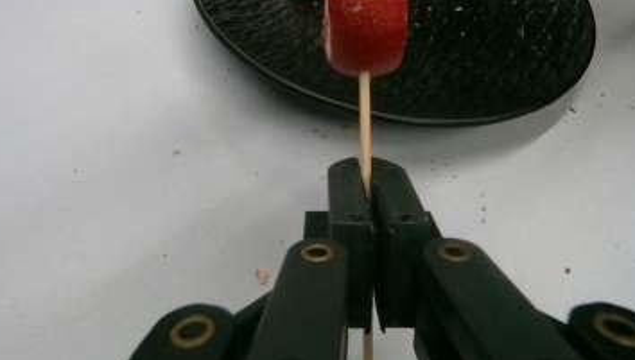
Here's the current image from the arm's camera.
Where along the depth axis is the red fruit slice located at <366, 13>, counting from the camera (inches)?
~3.1 in
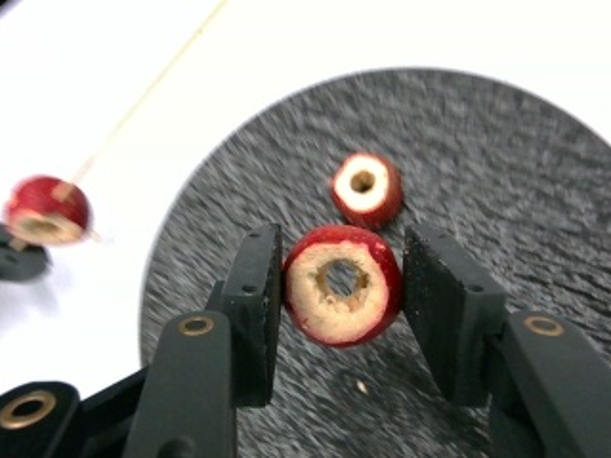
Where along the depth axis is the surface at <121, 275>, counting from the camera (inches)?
~9.0 in
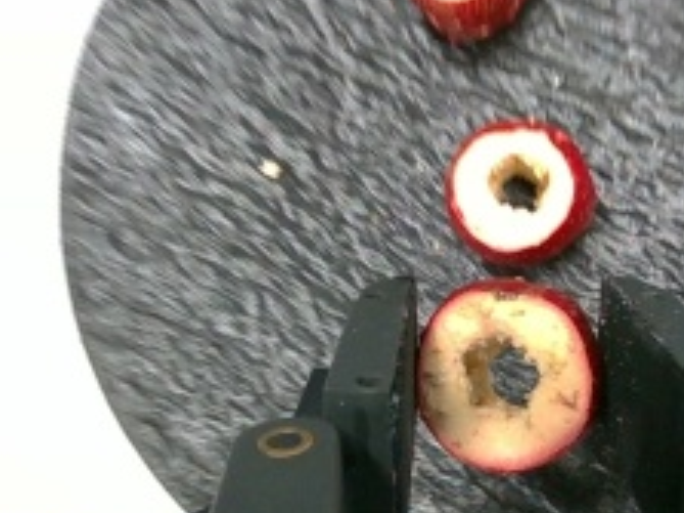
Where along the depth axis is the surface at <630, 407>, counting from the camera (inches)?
~3.3 in
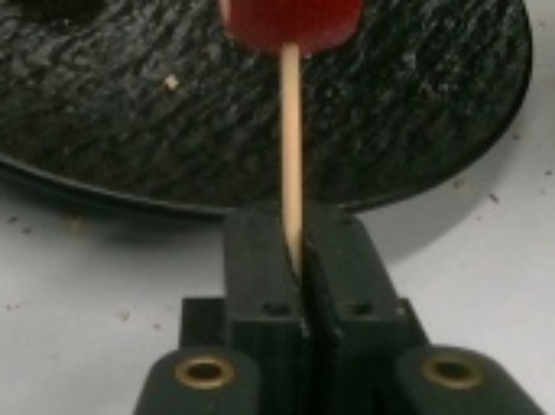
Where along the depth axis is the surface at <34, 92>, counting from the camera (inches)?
~6.6 in
